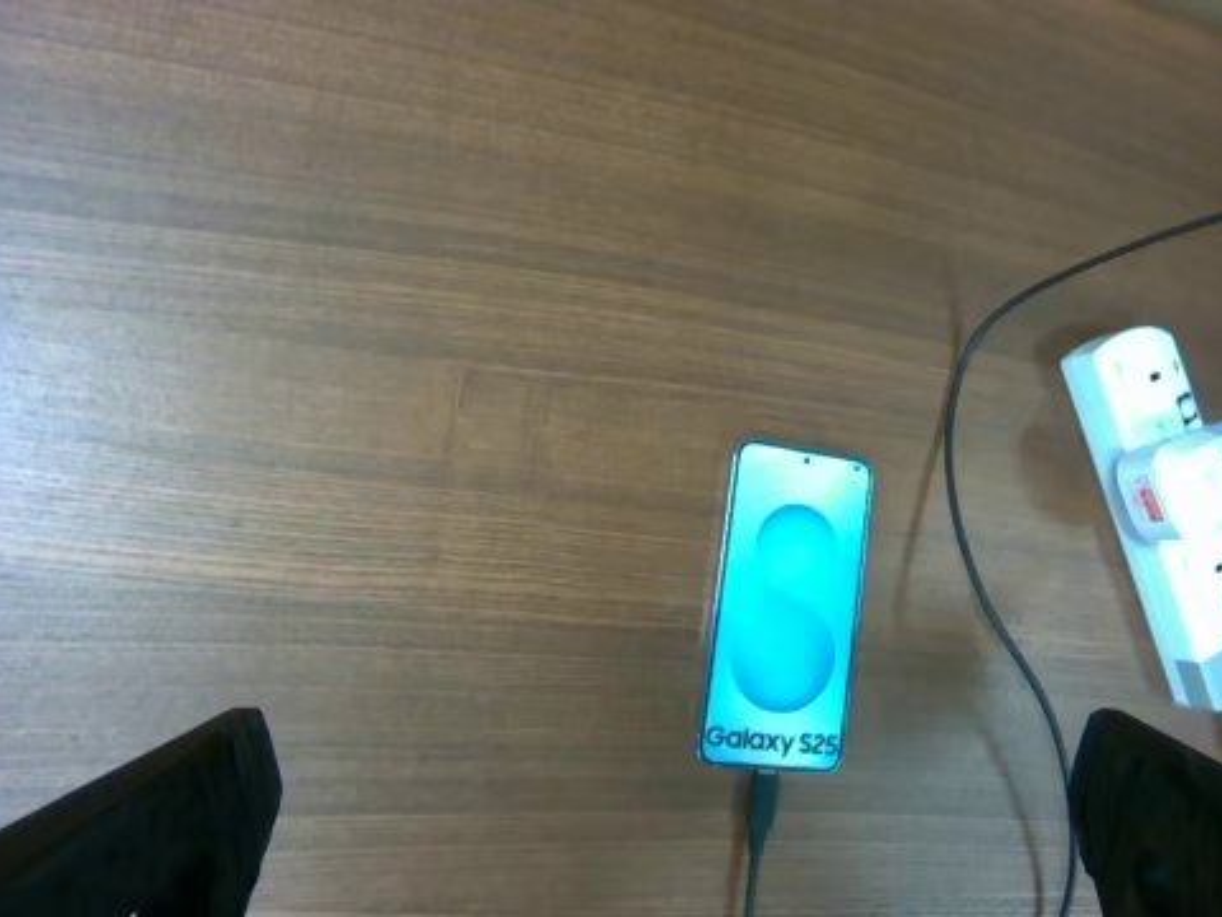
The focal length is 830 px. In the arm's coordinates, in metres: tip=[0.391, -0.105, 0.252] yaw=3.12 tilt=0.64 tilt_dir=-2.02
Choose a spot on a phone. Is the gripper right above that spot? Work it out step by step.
Phone: at (787, 612)
Where the gripper would land: (495, 609)
Gap right in the image ≈ 0.131 m
Gap up in the image ≈ -0.002 m
Image right, in the arm's axes = (cos(yaw), sin(yaw)) = (cos(3.12), sin(3.12)) = (-1.000, 0.022)
Image up, in the arm's axes = (-sin(yaw), cos(yaw)) = (-0.022, -1.000)
Move = gap right * image right + gap up * image up = 0.131 * (-1.000, 0.022) + (-0.002) * (-0.022, -1.000) = (-0.131, 0.005) m
Goal = tip + move = (0.391, -0.105) + (-0.131, 0.005) = (0.260, -0.100) m
Distance to move = sqrt((-0.131)^2 + 0.005^2) = 0.131 m
Lined up (within 0.02 m)? 0.131 >= 0.02, so no
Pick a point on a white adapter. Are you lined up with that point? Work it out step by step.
White adapter: at (1177, 492)
Where the gripper would land: (495, 609)
Gap right in the image ≈ 0.320 m
Gap up in the image ≈ 0.055 m
Image right, in the arm's axes = (cos(yaw), sin(yaw)) = (cos(3.12), sin(3.12)) = (-1.000, 0.022)
Image up, in the arm's axes = (-sin(yaw), cos(yaw)) = (-0.022, -1.000)
Move = gap right * image right + gap up * image up = 0.320 * (-1.000, 0.022) + 0.055 * (-0.022, -1.000) = (-0.321, -0.048) m
Goal = tip + move = (0.391, -0.105) + (-0.321, -0.048) = (0.070, -0.153) m
Distance to move = sqrt((-0.321)^2 + (-0.048)^2) = 0.325 m
Lined up (within 0.02 m)? 0.325 >= 0.02, so no
